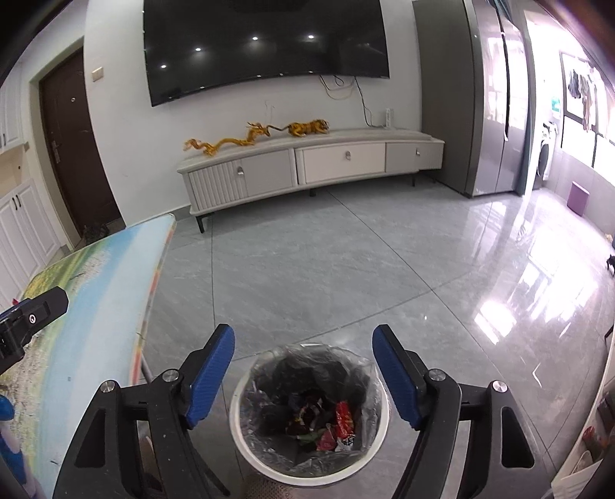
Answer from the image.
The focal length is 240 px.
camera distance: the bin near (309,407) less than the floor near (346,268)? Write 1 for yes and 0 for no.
1
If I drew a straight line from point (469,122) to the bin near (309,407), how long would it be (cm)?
185.6 cm
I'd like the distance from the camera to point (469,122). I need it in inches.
43.5 in
